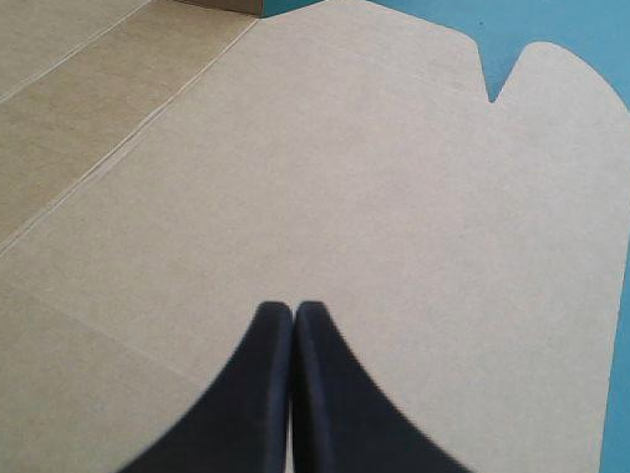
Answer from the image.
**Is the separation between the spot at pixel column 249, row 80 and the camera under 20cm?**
No.

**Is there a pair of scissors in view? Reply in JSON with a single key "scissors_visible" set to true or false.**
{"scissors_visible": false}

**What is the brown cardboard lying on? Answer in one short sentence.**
The cardboard is on a blue surface.

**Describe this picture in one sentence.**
A large piece of plain brown cardboard with crease lines, rounded edges and a V-shaped notch fills most of the view, with blue showing beyond its edges and the dark gripper fingers at the bottom.

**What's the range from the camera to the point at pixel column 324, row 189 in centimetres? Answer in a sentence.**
Along the camera's viewing axis, the point at pixel column 324, row 189 is 36.2cm out.

